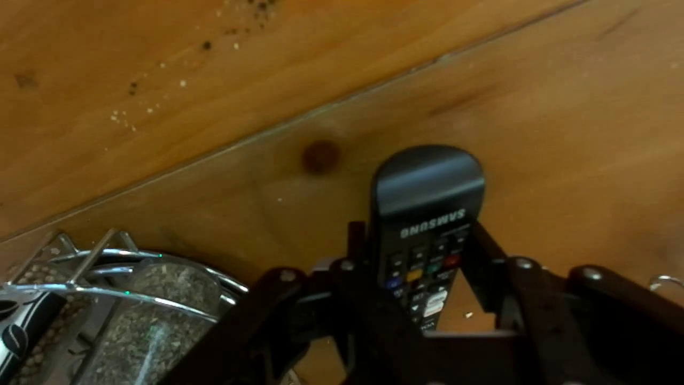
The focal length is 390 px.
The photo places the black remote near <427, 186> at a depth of one hundred thirty-two millimetres.
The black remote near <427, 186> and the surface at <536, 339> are sixty millimetres apart.
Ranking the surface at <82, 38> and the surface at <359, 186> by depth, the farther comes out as the surface at <359, 186>.
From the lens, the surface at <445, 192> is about one hundred thirty-three millimetres away.
